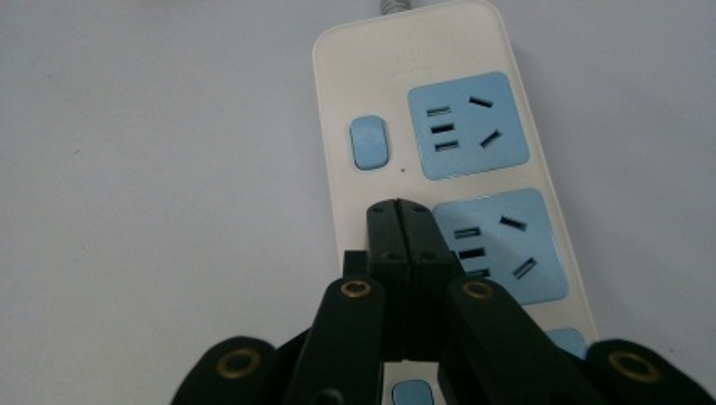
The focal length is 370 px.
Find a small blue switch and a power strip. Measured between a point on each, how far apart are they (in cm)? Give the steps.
Small blue switch: pixel (368, 140), depth ~ 12.2 cm
Power strip: pixel (431, 139), depth ~ 12.1 cm
Gap across the image ~ 2.0 cm
Depth gap = 12.2 - 12.1 = 0.1 cm
Distance = sqrt(gap across the image**2 + depth gap**2) = sqrt(2.0**2 + 0.1**2) = 2.0 cm
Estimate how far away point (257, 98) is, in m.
0.165
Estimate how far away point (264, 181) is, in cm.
15.5
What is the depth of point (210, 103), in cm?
16.8
